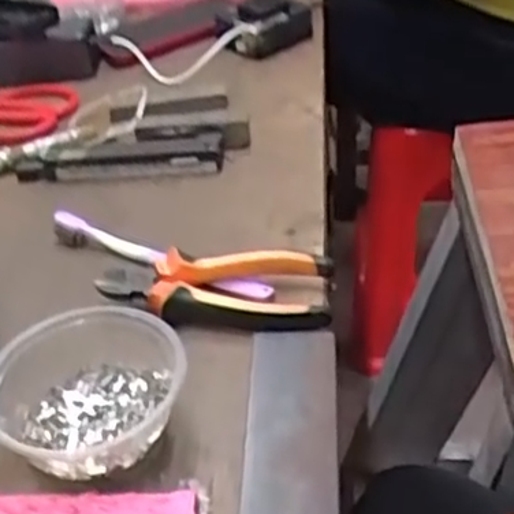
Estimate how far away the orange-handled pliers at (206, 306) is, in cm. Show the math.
Opposite edges: (106, 272), (328, 276)
Real span parallel to the image plane ≈ 14.5 cm
Apparent span = √((328 − 106)² + (276 − 272)²) = 222 px
Focal length ≈ 840 px
Distance = focal length × real span / apparent span = 840 × 14.5 / 222 = 54.9 cm
